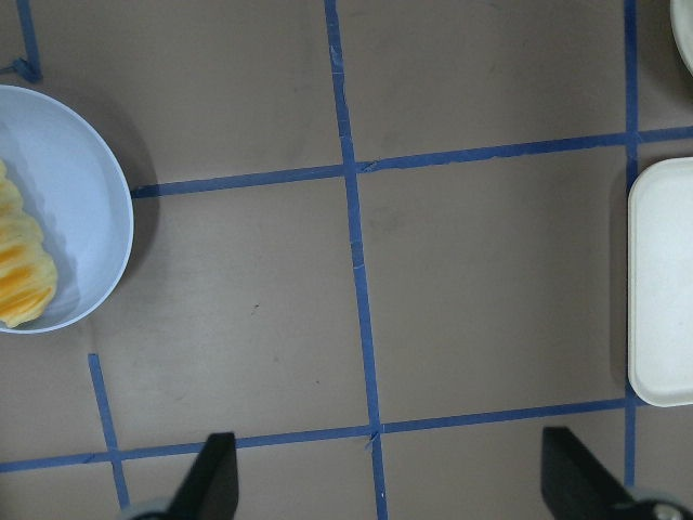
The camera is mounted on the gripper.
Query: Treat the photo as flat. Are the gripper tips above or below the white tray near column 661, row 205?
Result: Below
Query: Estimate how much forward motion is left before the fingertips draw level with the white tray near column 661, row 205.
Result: 27.8 cm
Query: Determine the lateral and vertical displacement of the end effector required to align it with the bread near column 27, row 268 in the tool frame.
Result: Left 27.0 cm and up 2.4 cm
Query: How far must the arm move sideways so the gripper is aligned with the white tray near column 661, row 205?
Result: Right 25.3 cm
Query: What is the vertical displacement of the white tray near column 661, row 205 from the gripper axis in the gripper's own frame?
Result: Up 7.4 cm
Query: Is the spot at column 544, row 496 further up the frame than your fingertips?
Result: No
